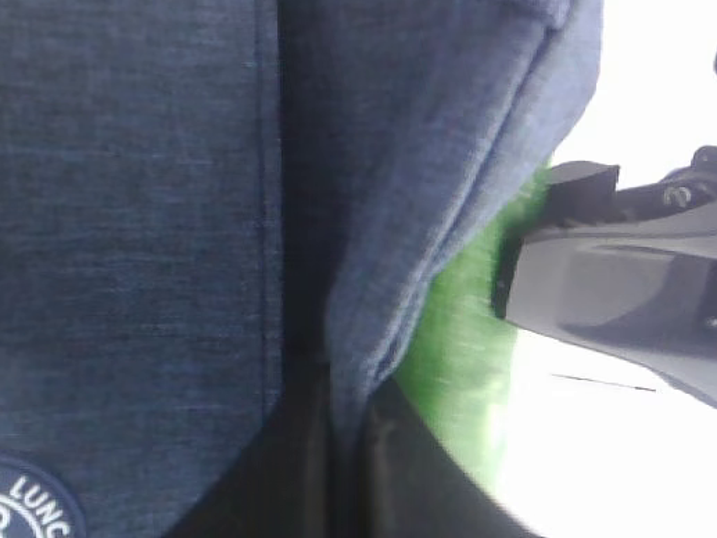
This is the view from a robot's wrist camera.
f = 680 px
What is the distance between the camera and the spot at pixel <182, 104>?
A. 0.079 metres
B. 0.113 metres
B. 0.113 metres
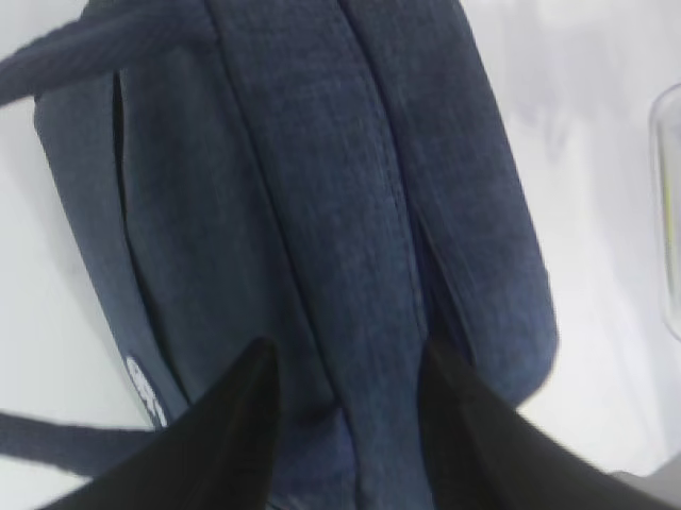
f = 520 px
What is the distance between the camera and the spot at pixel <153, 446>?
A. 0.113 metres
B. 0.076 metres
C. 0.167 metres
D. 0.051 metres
B. 0.076 metres
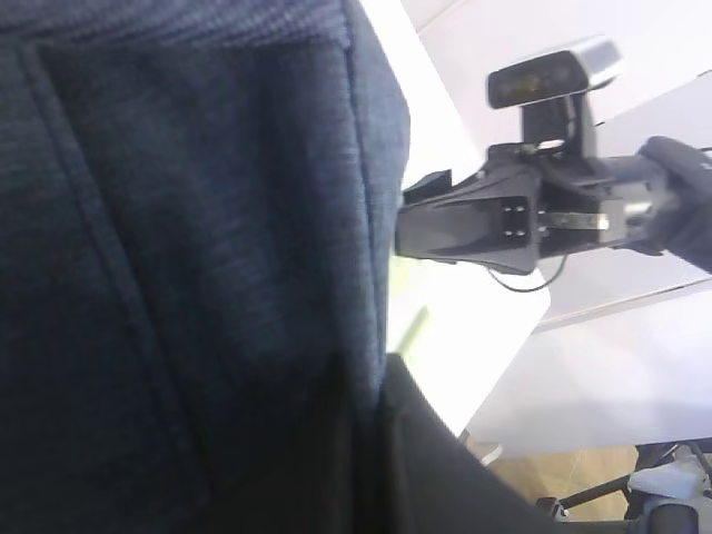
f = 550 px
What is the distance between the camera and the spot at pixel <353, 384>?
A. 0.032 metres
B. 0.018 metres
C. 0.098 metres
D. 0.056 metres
C. 0.098 metres
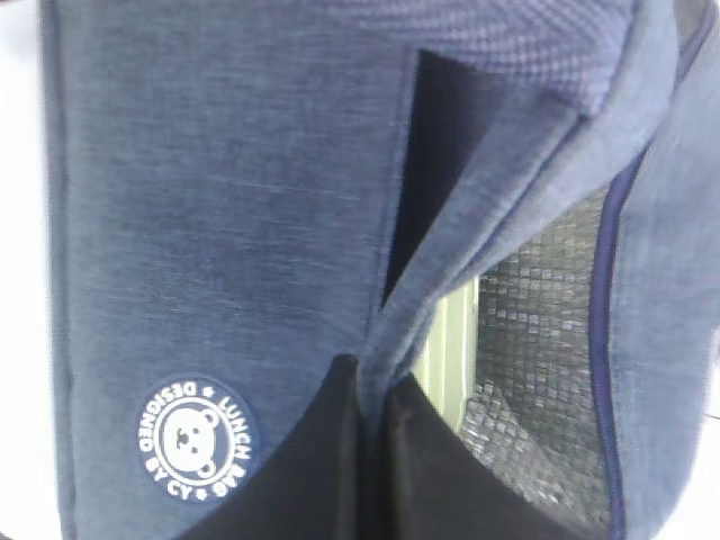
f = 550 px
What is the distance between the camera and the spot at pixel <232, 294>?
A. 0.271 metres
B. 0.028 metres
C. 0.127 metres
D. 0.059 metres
C. 0.127 metres
